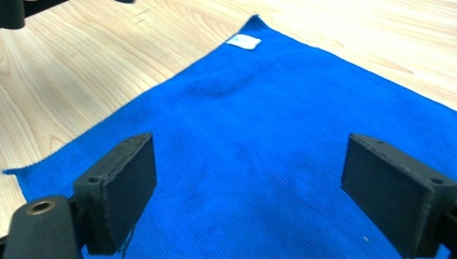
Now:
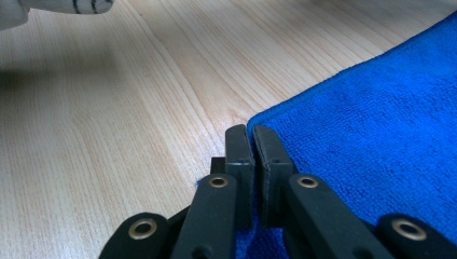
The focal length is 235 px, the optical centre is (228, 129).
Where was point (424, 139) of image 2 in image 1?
[156, 125]
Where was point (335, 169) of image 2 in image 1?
hidden
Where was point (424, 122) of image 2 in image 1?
[159, 116]
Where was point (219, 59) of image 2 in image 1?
[52, 107]
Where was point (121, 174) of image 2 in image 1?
out of view
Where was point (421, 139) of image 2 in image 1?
[155, 126]
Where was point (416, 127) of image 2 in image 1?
[154, 120]
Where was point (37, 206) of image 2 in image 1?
out of view
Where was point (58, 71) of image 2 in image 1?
out of view
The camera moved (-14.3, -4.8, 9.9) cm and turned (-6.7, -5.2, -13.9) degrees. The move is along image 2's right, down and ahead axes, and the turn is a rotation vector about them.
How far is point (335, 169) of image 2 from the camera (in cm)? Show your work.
Same point in image 1: hidden, so can't triangulate
Depth by eye ≈ 9.6 cm
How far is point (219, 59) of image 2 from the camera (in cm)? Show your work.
Same point in image 1: (52, 107)
Lens distortion: small
Corrected for the turn = (52, 107) rotated by (6.7, 5.2, 13.9) degrees = (92, 43)
Shift in x = 92 − 219 = -127 px
Pixels from centre = 92 − 228 = -136 px
Depth = (focal length × move right − pixels from centre × move ahead) / shift = (235 × (-14.3) − (-136) × 9.9) / (-127) = (-3360.5 − (-1346.4)) / (-127) = -2014.1 / (-127) = 15.9 cm
